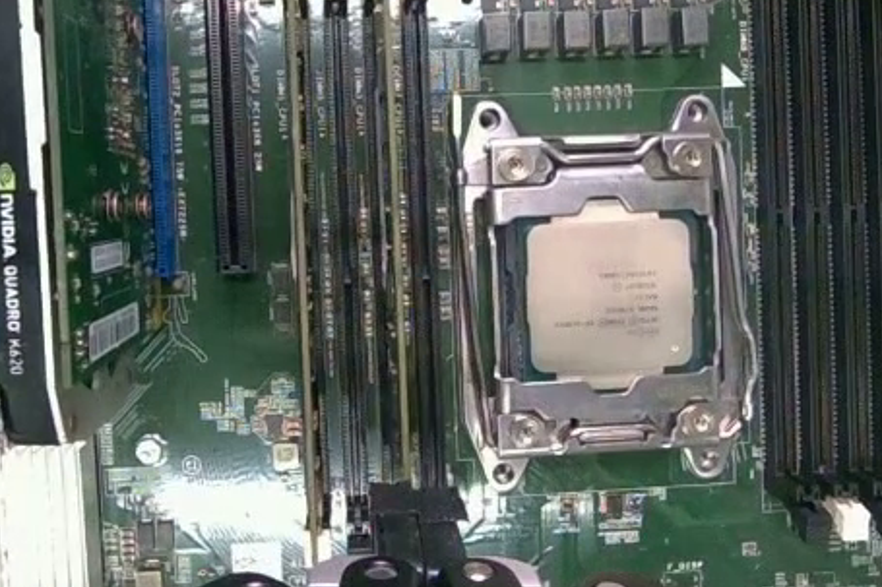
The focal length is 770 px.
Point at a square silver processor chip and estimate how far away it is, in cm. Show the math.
Location: (611, 287)
Edges: (610, 202), (610, 388)
Size in the image = 388 − 202 = 186 px
Actual size ≈ 4.8 cm
Distance from the camera = focal length × actual size / size in the image = 770 × 4.8 / 186 = 19.9 cm
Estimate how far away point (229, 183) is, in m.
0.199
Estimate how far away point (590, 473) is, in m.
0.205
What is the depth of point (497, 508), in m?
0.205
